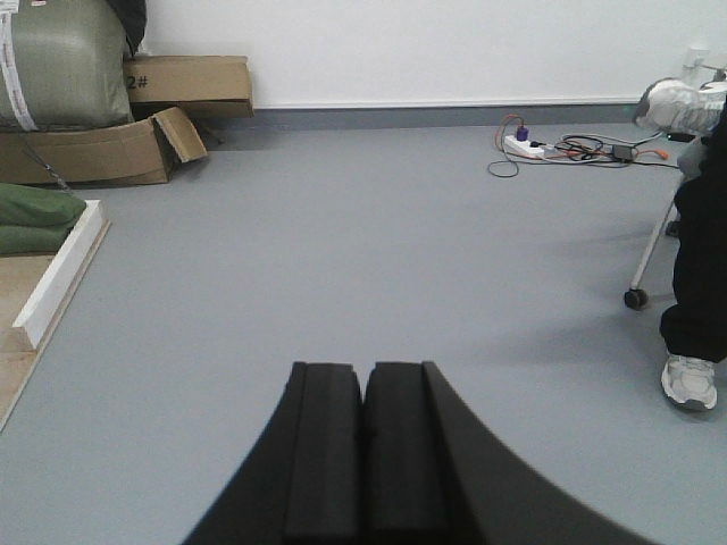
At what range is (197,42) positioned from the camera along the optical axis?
8.201 ft

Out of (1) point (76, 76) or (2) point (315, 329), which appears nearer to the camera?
(2) point (315, 329)

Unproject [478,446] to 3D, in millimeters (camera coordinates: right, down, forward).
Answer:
(20, 33, 97)

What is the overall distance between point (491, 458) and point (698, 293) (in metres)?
1.394

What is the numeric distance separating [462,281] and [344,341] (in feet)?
1.483

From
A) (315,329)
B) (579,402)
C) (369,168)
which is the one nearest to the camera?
(579,402)

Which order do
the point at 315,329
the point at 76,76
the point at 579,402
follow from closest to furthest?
the point at 579,402 → the point at 315,329 → the point at 76,76

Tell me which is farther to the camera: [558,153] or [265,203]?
[558,153]

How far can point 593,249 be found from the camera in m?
1.893

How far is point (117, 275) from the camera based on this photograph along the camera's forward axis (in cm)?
171.6

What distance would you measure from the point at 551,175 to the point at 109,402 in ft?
6.134

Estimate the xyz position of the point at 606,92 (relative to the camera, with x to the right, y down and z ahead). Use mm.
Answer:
(1207, -804, 2816)

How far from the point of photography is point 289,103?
8.836 feet

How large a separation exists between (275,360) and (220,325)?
214 mm

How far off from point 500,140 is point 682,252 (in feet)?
4.864

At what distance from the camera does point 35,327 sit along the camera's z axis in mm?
1428

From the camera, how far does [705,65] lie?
2.550 meters

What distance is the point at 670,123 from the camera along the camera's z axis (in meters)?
1.163

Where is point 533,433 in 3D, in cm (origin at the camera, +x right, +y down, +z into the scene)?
(37.5, 39.3, 124.5)

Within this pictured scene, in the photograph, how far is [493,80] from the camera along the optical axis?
2720mm

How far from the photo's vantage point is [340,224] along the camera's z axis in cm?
200.2

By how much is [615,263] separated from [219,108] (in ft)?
5.388

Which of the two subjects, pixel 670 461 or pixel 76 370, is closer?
pixel 670 461
